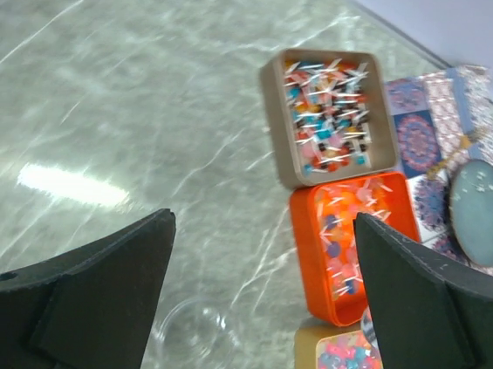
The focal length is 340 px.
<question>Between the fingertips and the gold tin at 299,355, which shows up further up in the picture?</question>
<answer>the fingertips</answer>
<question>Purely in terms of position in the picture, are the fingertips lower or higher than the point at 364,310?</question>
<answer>higher</answer>
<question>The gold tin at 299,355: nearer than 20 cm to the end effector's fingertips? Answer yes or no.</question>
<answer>no</answer>
